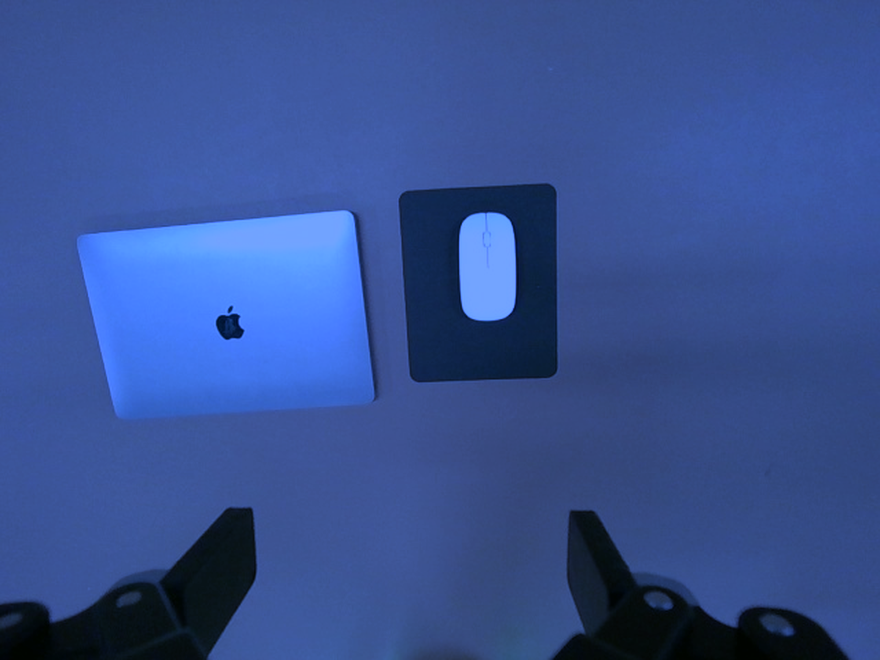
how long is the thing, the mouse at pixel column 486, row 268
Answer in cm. 11 centimetres.
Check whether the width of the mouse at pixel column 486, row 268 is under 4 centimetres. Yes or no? No.
